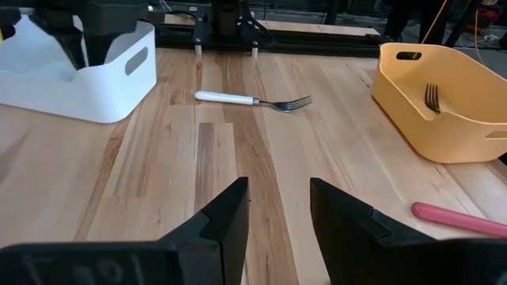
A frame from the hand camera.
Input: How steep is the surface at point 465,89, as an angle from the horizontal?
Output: 85 deg
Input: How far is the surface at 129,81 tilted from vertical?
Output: 7 deg
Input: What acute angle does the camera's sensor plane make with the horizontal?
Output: 47 deg
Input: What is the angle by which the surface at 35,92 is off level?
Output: 87 deg
